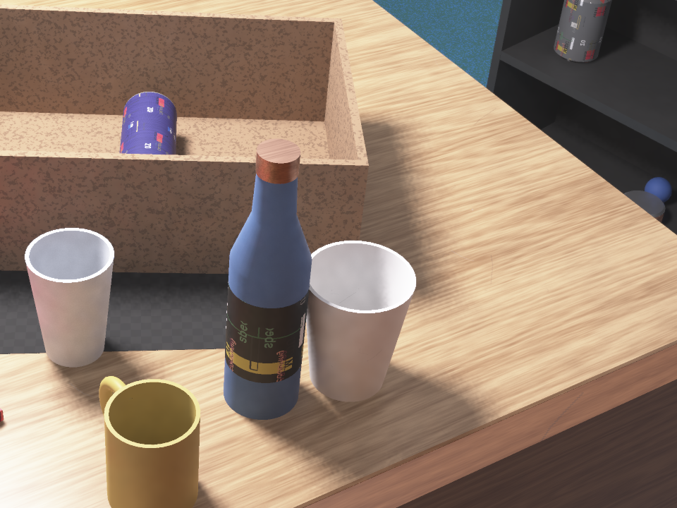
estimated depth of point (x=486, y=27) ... 136.0 in
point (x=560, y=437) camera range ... 23.9 in
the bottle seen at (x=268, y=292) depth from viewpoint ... 34.4 in
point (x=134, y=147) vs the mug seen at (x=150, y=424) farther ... point (x=134, y=147)
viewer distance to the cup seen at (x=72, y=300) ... 36.5 in
